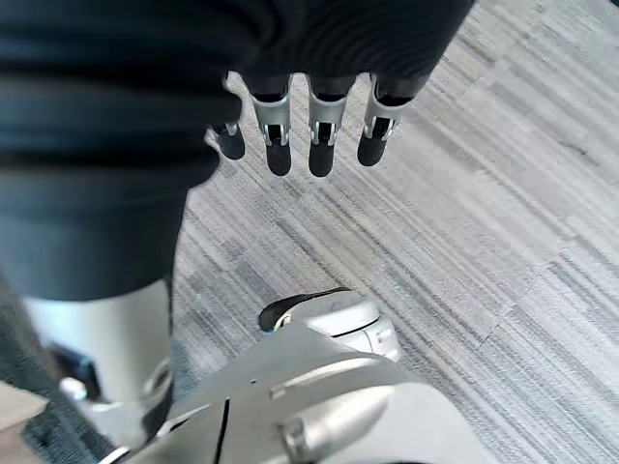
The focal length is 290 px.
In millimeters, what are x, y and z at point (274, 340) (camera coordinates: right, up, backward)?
(-21, -74, -221)

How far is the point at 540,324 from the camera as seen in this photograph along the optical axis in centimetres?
51.1

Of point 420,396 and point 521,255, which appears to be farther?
point 521,255

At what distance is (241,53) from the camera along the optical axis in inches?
2.23

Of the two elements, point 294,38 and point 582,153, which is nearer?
point 294,38

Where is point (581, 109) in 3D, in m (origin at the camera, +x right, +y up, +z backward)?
(0.584, 0.279, -0.598)

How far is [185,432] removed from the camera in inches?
4.65

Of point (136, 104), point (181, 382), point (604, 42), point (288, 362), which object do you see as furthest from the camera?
point (604, 42)

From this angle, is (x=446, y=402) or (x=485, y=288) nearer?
(x=446, y=402)

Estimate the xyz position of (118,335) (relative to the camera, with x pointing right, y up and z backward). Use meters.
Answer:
(-0.046, -0.023, -0.073)

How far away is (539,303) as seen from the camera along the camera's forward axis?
1.701 ft

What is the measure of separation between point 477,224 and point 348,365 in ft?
1.786

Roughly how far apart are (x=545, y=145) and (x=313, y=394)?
72.9 centimetres

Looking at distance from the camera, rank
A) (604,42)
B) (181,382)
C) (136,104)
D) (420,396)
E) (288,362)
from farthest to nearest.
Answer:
(604,42) → (181,382) → (288,362) → (420,396) → (136,104)

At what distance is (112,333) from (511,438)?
640 mm

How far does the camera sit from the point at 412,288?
53.9 cm

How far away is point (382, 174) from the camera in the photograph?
1.933ft

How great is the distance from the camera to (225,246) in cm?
55.2

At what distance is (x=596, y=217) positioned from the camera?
0.545 meters

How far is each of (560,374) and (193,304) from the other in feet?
2.126

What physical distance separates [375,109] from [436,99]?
60.7 cm

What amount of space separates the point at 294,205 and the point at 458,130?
37.8 cm

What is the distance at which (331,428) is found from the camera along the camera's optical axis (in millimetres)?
94
